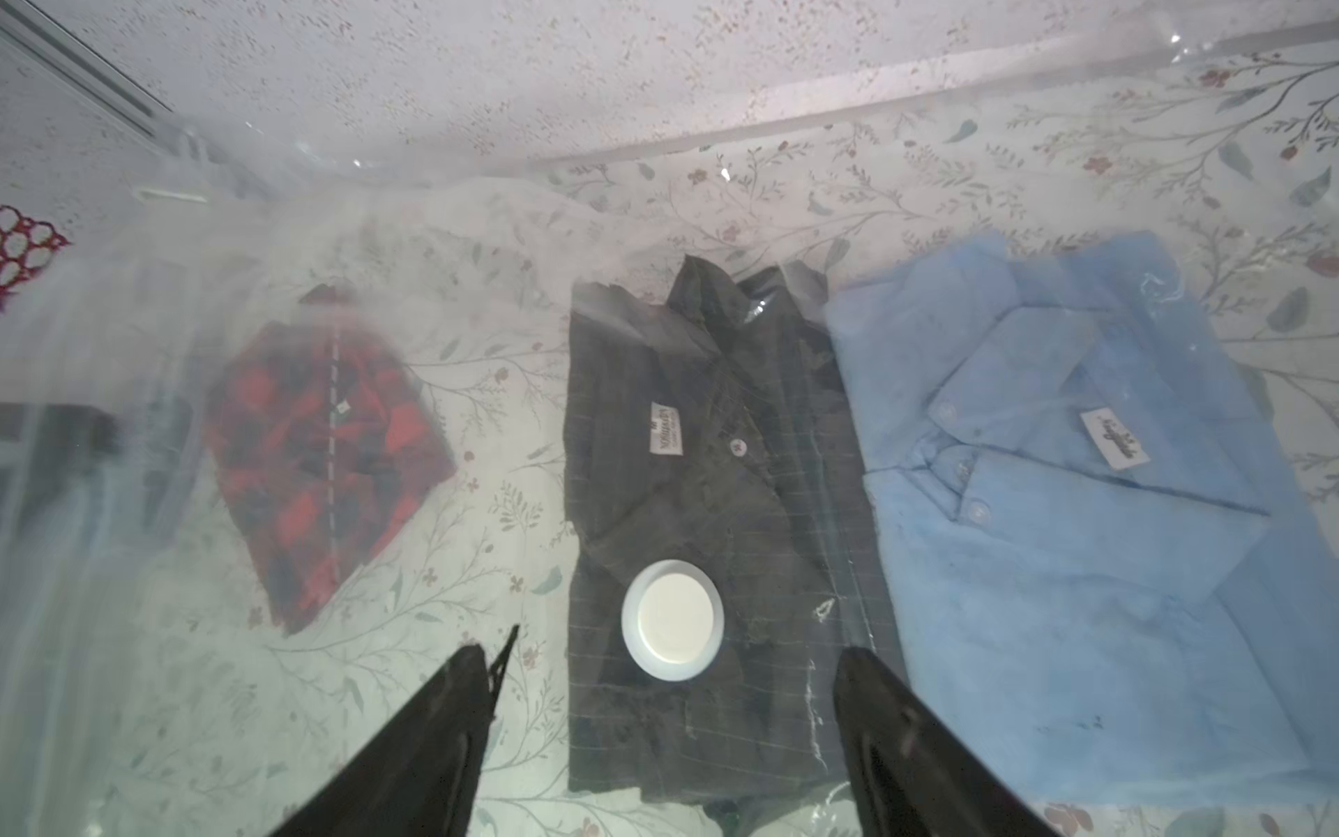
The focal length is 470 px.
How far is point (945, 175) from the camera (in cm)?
36.8
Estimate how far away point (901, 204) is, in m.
0.372
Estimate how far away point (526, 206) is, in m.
0.511
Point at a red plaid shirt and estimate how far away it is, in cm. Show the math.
Pixel: (323, 440)
Endpoints: (237, 524), (399, 363)
Apparent span = sqrt((399 - 237)^2 + (524 - 363)^2) = 228 px
Real span ≈ 22.4 cm
Depth = focal length * real span / apparent span = 470 * 22.4 / 228 = 46.2 cm
